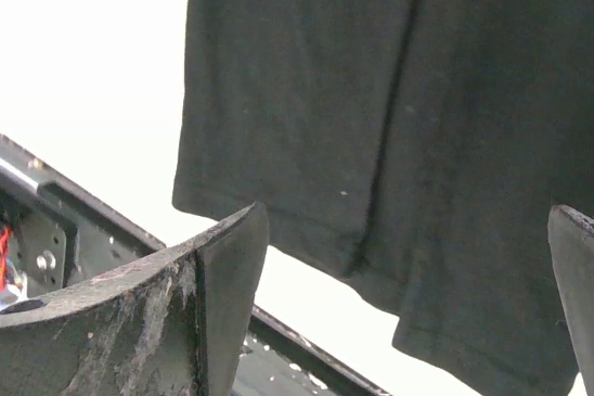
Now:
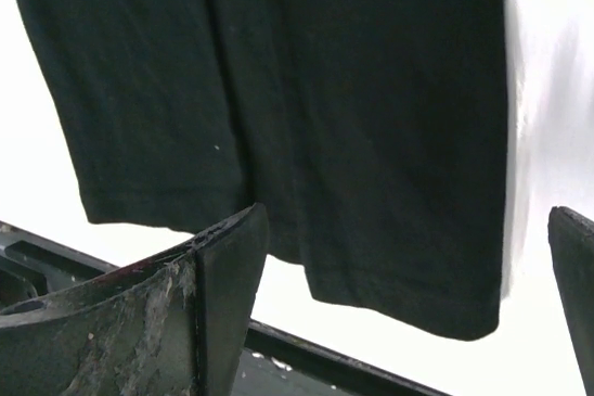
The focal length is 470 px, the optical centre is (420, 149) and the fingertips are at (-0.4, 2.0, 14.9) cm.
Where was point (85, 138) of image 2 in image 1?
[202, 134]
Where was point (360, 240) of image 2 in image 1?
[459, 314]
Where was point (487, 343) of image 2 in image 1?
out of view
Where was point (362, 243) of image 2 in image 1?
[461, 317]
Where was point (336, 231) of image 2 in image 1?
[440, 301]
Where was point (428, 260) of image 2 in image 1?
[524, 354]
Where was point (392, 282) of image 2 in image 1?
[478, 356]
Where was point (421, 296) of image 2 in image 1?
[505, 378]
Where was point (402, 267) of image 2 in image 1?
[493, 348]
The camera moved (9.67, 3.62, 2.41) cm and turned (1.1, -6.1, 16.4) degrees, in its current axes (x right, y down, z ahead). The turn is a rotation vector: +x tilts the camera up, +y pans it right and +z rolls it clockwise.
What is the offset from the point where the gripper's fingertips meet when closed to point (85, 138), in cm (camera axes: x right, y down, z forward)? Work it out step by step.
Match in image 1: (202, 134)
Lens distortion: small
With the camera's turn undone = (202, 134) rotated by (-1.1, 6.1, -16.4) degrees = (265, 196)
Shift in x = 265 - 85 = 180 px
Pixels from centre = 265 - 420 = -155 px
Depth = (focal length * move right - pixels from centre * move ahead) / shift = (470 * 9.67 - (-155) * 2.41) / 180 = (4544.9 - (-373.55)) / 180 = 4918.45 / 180 = 27.3 cm
Right of the camera ~ -19.7 cm
Down from the camera ~ -0.7 cm
Offset = (right, down, depth) - fingertips = (-19.7, -0.7, 27.3) - (-0.4, 2.0, 14.9) = (-19.3, -2.7, 12.4) cm
Would the fingertips close on that exact spot? no
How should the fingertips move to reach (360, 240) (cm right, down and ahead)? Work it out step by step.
Match in image 1: (459, 314)
Lens distortion: small
With the camera's turn undone = (459, 314) rotated by (-1.1, 6.1, -16.4) degrees = (558, 302)
Shift in x = 558 - 360 = 198 px
Pixels from centre = 558 - 420 = 138 px
Depth = (focal length * move right - pixels from centre * move ahead) / shift = (470 * 9.67 - 138 * 2.41) / 198 = (4544.9 - 332.58) / 198 = 4212.32 / 198 = 21.3 cm
Right of the camera = (x - centre x) * depth / focal length = (360 - 420) * 21.3 / 470 = -2.7 cm
Down from the camera = (y - centre y) * depth / focal length = (240 - 149) * 21.3 / 470 = 4.1 cm
Offset = (right, down, depth) - fingertips = (-2.7, 4.1, 21.3) - (-0.4, 2.0, 14.9) = (-2.3, 2.1, 6.4) cm
Would the fingertips close on that exact spot? no
